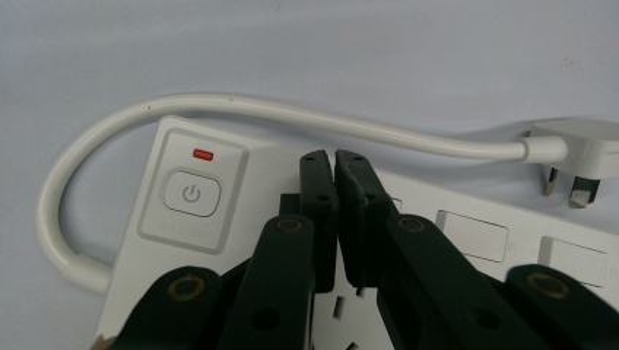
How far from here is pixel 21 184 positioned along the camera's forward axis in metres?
0.12

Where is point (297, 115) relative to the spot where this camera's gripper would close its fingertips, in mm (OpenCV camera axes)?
(-15, -26, 16)

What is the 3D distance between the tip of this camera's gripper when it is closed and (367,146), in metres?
0.04

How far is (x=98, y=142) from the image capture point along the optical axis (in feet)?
0.41

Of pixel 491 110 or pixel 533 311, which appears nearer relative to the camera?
pixel 533 311

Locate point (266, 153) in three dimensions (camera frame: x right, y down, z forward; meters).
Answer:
(-0.015, -0.008, 0.112)

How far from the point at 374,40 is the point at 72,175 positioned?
14.2 centimetres

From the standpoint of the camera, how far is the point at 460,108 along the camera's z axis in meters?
0.15

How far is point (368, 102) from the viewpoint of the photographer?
0.14 metres

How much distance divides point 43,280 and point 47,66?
0.09m

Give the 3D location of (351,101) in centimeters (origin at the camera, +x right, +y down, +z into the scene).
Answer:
(1.9, -3.4, 14.4)

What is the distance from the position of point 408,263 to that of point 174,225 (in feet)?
0.25

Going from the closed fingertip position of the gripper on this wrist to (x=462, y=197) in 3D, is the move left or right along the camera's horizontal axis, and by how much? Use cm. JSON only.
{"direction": "right", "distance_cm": 4.8}

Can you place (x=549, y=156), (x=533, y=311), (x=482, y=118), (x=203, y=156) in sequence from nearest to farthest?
1. (x=533, y=311)
2. (x=203, y=156)
3. (x=549, y=156)
4. (x=482, y=118)

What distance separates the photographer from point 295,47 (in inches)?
5.64

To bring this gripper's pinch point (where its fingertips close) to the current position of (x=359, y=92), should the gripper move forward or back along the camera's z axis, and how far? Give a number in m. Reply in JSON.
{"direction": "forward", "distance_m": 0.033}

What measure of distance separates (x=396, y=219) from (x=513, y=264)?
7.5 centimetres

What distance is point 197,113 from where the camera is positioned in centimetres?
13.3

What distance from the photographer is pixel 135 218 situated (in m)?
0.10

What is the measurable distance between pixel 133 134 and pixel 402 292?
0.12m

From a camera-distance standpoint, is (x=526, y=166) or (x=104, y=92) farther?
(x=526, y=166)

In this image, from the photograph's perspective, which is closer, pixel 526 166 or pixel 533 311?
pixel 533 311

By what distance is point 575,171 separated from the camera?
127mm

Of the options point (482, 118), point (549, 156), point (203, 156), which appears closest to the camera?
point (203, 156)

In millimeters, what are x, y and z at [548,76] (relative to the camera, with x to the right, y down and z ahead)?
(120, -50, 157)

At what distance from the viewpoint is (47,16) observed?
0.13 meters

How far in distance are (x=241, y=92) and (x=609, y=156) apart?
0.485ft
